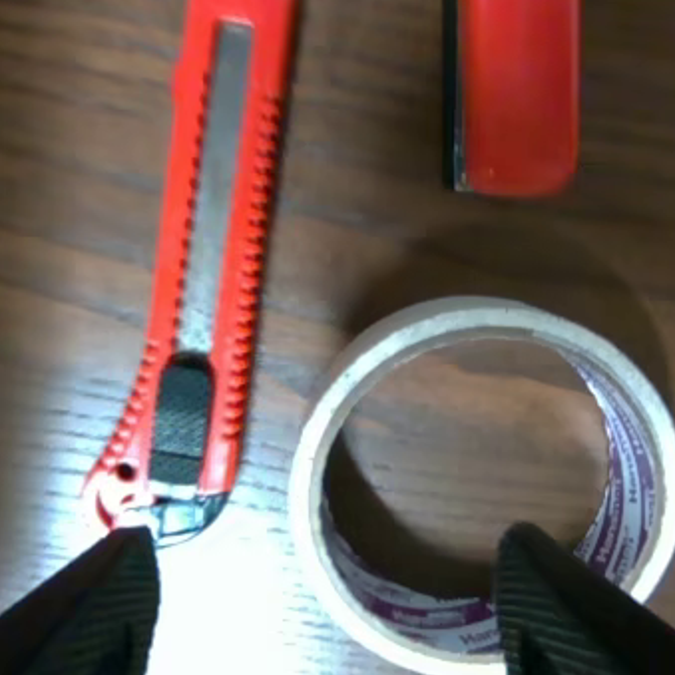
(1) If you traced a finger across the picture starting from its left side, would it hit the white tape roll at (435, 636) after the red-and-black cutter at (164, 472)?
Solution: Yes.
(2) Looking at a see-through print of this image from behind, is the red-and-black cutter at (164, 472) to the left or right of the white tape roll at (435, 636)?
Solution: Right.
